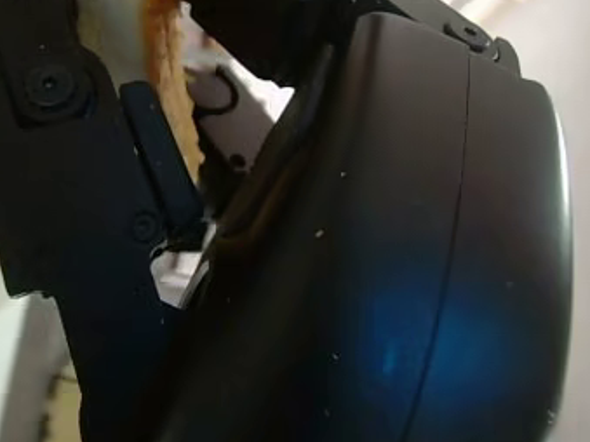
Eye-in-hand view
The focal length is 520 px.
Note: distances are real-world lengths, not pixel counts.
The vector from point (30, 129) to point (540, 369) has a length of 6.8cm.
The distance from the camera to point (540, 369) is 6.3cm.
The distance between the lens and point (361, 141) is 6.4cm.
The estimated depth of point (425, 359) from the camera is 5.8cm.
The picture puts point (416, 112) at a depth of 6.8cm.
The distance from the camera to point (113, 394) is 6.8cm.
In camera coordinates, point (30, 129) has a depth of 6.8cm.
The picture puts point (550, 18) at a depth of 364.9cm.
